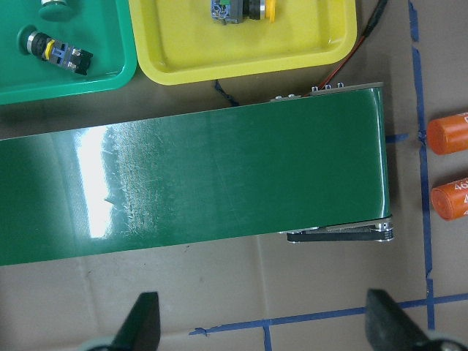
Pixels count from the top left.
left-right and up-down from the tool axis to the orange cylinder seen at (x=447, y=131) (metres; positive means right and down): [0.257, -0.088]
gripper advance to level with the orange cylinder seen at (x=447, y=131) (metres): 0.277
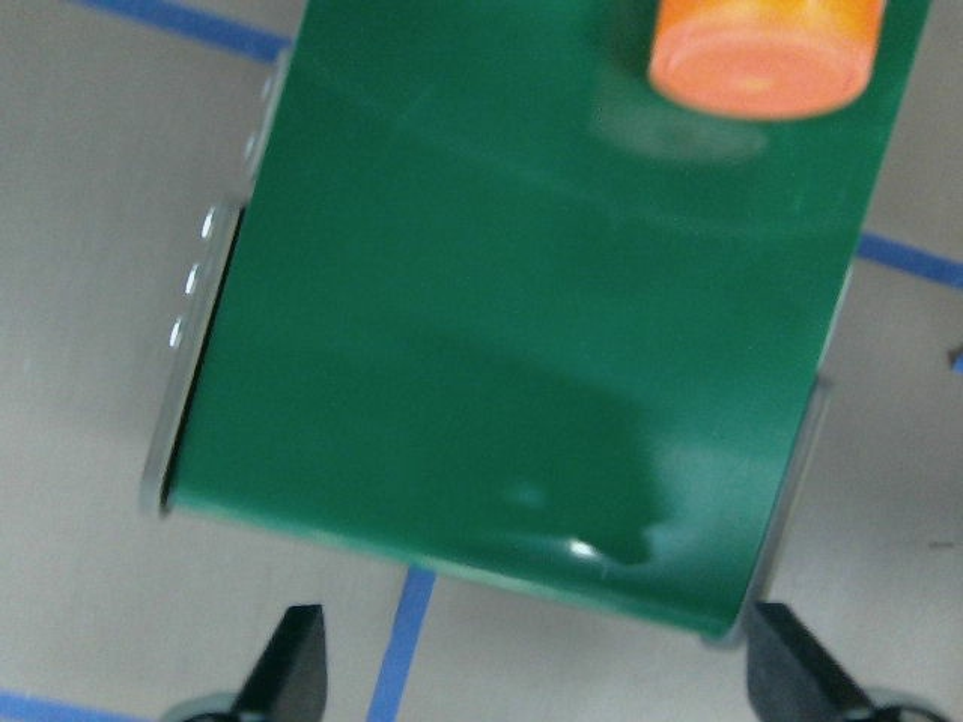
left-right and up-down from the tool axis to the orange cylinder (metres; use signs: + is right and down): [0.045, -0.127]
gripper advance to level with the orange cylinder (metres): 0.011
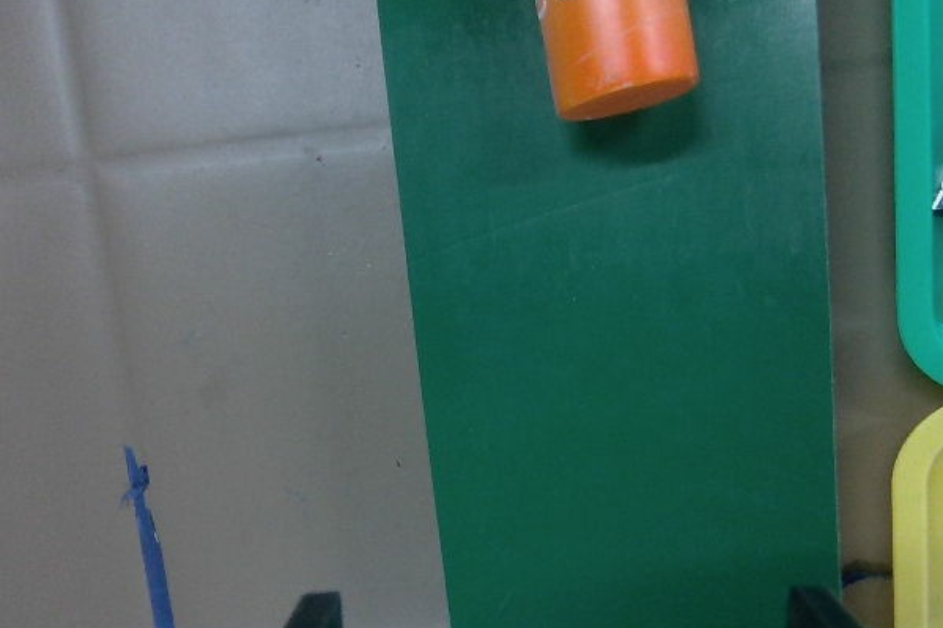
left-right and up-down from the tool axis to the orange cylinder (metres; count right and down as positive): [0.020, -0.146]
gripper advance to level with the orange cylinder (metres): 0.067
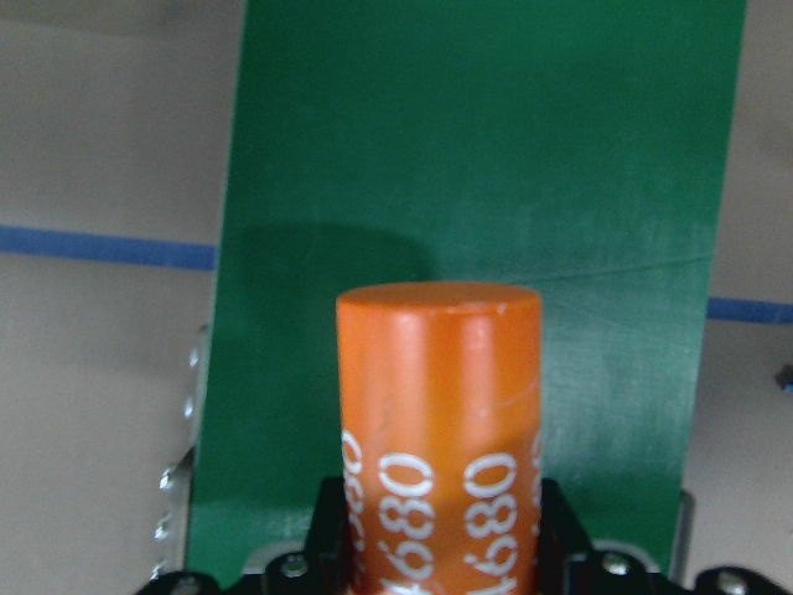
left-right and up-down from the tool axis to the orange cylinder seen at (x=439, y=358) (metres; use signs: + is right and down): [-0.004, -0.051]
